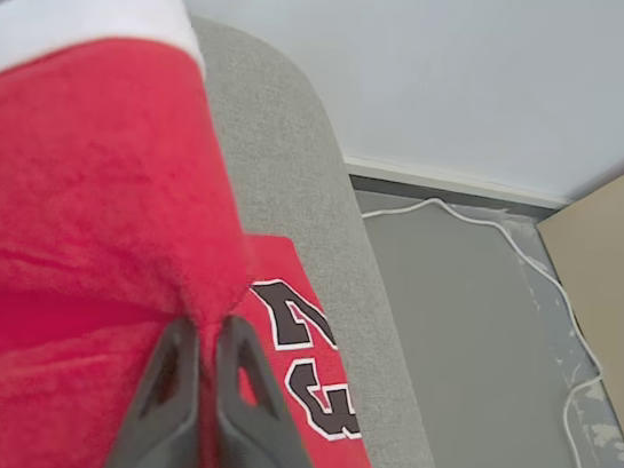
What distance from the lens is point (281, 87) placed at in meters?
0.403

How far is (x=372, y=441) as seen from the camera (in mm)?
283

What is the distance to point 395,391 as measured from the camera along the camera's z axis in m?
0.312

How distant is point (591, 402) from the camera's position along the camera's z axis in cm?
86.3

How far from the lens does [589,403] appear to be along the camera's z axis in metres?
0.859

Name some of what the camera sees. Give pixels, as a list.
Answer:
- thin white cable [567, 423]
- grey floor [490, 378]

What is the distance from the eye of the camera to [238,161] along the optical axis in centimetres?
33.3

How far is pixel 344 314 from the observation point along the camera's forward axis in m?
0.321
